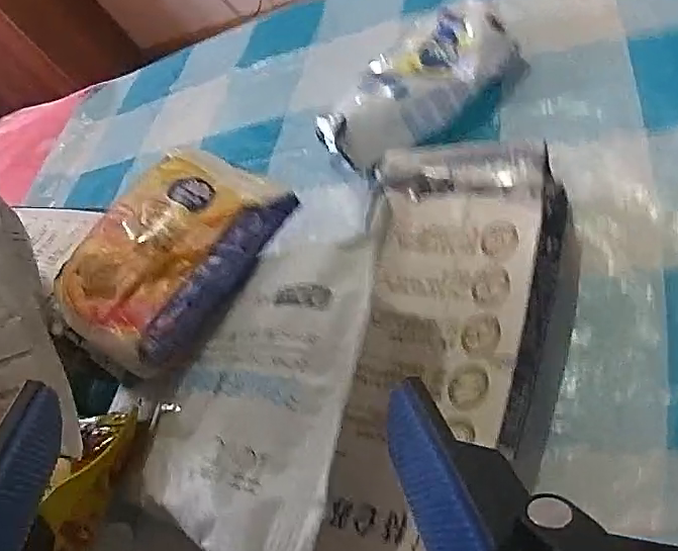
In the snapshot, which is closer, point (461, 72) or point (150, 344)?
point (150, 344)

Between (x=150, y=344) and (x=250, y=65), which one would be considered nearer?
(x=150, y=344)

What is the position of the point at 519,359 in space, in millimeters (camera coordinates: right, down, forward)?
(47, 22, 156)

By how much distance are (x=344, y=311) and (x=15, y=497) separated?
0.291 ft

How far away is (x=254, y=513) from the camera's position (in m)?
0.134

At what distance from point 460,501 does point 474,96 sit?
0.201 m

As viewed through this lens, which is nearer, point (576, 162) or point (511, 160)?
point (511, 160)

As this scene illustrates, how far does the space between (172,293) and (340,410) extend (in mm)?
71

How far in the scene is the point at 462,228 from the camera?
179 mm

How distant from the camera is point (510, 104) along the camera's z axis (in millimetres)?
237

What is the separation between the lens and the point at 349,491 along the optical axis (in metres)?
0.153

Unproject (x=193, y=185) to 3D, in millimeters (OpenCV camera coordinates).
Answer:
(-49, -30, 203)

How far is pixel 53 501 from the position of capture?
0.161 m

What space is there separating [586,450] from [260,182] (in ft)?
0.426

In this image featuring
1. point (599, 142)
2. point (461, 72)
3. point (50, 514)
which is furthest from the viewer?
point (461, 72)

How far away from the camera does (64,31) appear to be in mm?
1829

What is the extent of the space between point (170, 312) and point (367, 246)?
6.1 centimetres

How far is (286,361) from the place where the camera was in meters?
0.152

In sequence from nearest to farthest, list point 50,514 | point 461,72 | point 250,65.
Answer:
point 50,514
point 461,72
point 250,65

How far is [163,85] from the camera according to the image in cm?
40.8

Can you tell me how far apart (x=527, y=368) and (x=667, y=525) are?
58mm

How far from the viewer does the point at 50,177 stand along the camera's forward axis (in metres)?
0.403

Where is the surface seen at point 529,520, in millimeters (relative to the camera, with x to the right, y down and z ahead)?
(27, 33, 77)
